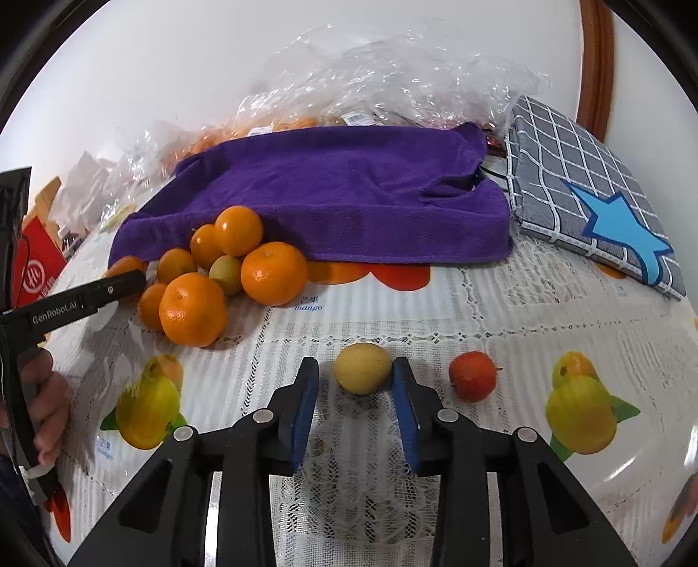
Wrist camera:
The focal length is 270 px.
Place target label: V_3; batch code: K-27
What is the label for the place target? V_3
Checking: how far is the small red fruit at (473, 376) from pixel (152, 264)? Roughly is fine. 27 cm
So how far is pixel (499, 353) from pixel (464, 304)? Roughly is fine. 4 cm
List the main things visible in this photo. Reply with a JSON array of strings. ["black gripper", "round fruits", "purple cloth", "grey checked fabric", "clear plastic bags", "patterned tablecloth", "hand"]
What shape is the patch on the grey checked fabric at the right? It is shaped like a star.
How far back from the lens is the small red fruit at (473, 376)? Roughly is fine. 11 cm
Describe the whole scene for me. A black two-jawed gripper reaches over a table with a fruit-patterned covering, with a small yellowish round fruit between its tips and a small red one to the right. A group of mostly orange fruits sits to the left in front of a folded purple cloth. Clear plastic bags lie behind the cloth, a grey checked fabric is at the right, and a hand is visible with another black device at the left edge.
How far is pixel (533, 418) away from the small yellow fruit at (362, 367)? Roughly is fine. 9 cm
